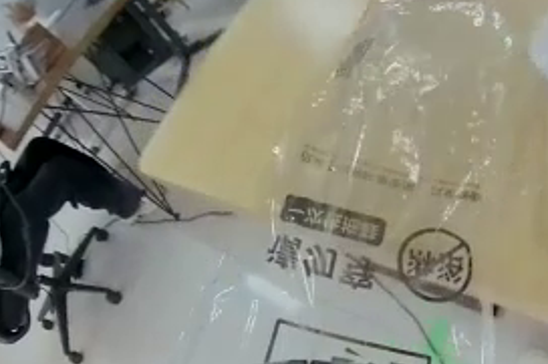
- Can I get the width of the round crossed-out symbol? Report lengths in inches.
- Around 2 inches.
